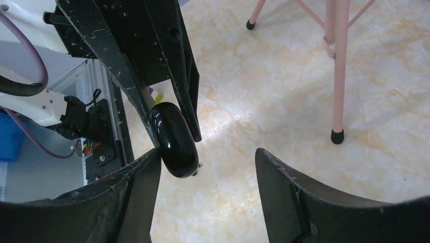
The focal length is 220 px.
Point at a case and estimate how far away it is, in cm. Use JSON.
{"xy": [174, 139], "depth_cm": 13.9}
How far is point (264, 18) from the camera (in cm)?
51.4
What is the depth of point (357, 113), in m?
0.37
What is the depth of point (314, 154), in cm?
38.1
